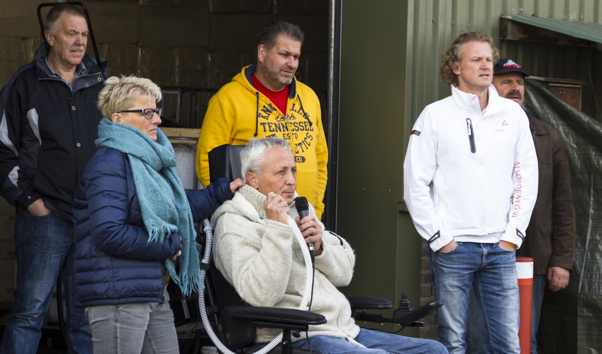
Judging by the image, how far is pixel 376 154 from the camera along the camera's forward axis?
9.03m

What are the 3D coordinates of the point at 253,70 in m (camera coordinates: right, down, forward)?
(-0.28, -0.62, 8.14)

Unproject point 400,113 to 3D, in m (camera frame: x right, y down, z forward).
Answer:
(0.63, -0.40, 8.69)

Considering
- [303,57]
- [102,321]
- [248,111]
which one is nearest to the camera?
[102,321]

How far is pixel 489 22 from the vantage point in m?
9.16

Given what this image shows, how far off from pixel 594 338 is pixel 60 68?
3.51 metres

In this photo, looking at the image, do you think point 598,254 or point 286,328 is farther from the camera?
point 598,254

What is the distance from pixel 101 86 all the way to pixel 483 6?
2.91 meters

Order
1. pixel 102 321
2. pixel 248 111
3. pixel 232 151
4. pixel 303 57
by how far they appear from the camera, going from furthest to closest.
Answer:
pixel 303 57 → pixel 248 111 → pixel 232 151 → pixel 102 321

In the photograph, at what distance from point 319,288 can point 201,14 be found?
312 inches

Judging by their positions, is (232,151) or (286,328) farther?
(232,151)

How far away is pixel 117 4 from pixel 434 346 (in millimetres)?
8201

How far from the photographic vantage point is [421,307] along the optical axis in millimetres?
6113

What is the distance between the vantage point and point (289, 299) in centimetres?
578

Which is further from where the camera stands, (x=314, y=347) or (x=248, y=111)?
(x=248, y=111)

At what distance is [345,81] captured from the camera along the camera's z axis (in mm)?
9539

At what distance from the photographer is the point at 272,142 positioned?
20.3 ft

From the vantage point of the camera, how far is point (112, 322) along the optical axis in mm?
5160

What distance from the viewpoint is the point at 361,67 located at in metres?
9.29

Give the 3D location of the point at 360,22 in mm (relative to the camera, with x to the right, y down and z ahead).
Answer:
(399, -1034, 9250)

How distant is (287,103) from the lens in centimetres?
800

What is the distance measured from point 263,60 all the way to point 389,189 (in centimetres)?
144

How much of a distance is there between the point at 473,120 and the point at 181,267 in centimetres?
209
